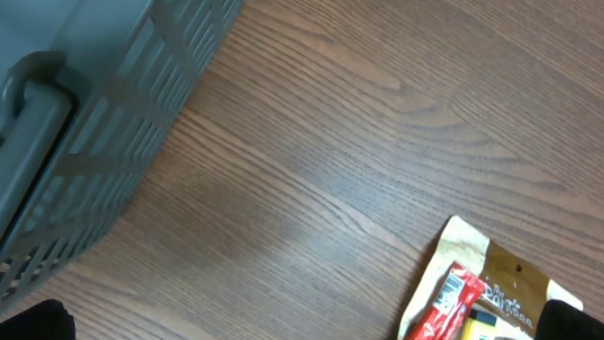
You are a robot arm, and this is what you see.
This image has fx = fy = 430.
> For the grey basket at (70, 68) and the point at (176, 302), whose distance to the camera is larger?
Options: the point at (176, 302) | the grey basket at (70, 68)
the point at (176, 302)
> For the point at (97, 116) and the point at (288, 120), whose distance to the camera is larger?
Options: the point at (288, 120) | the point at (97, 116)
the point at (288, 120)
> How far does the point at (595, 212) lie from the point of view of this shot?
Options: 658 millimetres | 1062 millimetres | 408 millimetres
408 millimetres
